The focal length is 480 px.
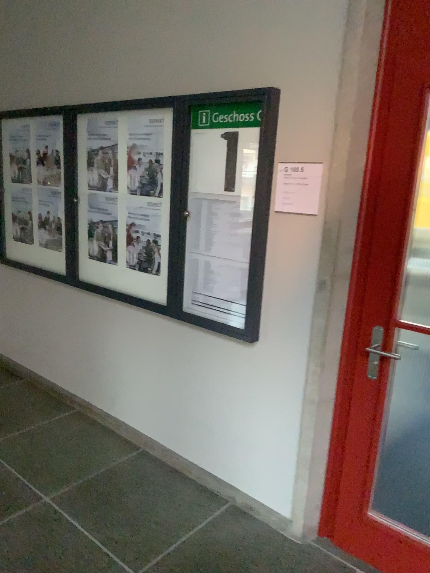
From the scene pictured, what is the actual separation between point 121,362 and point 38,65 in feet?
6.72

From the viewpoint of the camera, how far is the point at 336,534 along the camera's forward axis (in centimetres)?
218

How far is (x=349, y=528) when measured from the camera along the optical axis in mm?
2125

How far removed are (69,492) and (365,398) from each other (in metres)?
1.55

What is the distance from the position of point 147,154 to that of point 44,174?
3.47 ft

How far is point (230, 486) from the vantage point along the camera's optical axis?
8.12 feet

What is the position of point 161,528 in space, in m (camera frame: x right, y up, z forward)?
(-0.25, -1.16, 2.23)

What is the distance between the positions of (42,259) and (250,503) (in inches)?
85.8

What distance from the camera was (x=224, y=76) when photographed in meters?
2.19

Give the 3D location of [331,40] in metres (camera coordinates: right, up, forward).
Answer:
(0.45, 0.93, 1.84)

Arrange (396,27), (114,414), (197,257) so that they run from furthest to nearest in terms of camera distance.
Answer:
(114,414) → (197,257) → (396,27)

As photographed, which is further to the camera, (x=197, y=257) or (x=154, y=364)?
(x=154, y=364)

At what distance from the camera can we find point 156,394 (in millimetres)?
2791

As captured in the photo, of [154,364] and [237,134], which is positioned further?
[154,364]

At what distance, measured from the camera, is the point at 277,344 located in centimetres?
218

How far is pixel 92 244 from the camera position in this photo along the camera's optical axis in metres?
3.02

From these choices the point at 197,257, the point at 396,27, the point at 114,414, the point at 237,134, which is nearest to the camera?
the point at 396,27

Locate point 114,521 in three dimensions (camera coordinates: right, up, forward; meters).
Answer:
(-0.47, -1.14, 2.25)

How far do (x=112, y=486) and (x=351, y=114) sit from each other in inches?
83.9

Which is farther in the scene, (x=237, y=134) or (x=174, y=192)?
(x=174, y=192)

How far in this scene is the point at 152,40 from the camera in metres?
2.47

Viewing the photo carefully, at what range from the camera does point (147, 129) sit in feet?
8.41

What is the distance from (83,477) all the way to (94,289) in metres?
1.12
